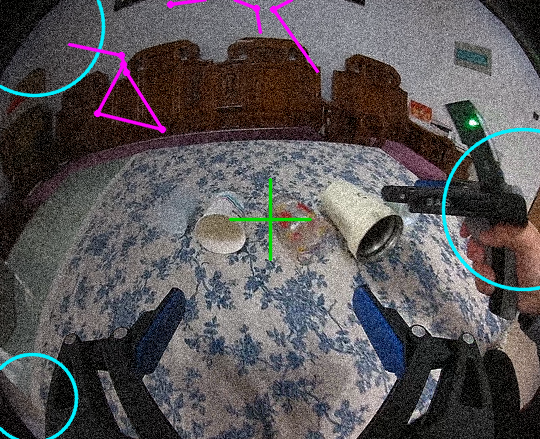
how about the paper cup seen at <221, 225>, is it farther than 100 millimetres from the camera Yes
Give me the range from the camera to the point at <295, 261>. Measured from the camera, the point at <295, 261> is 295 millimetres away.
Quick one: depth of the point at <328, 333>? The depth of the point at <328, 333> is 214 millimetres.
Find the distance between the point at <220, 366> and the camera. From where the picture was taken, the point at <220, 366> is about 180 millimetres away.
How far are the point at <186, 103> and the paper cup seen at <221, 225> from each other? The segment joining the point at <186, 103> and the paper cup seen at <221, 225> has a length of 1202 millimetres.
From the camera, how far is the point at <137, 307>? The point at <137, 307> has a depth from the camera of 217 millimetres.
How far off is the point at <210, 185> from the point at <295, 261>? Straight-line distance, the point at <295, 261> to the point at <210, 185>: 263 millimetres.
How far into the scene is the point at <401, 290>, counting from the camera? The z-distance from the camera to the point at <401, 290> is 257 millimetres.
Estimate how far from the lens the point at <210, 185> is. Looking through the camera, the point at <210, 185> is about 440 millimetres away.
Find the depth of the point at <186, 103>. From where the picture was taken, the point at <186, 103> is about 1055 millimetres away.
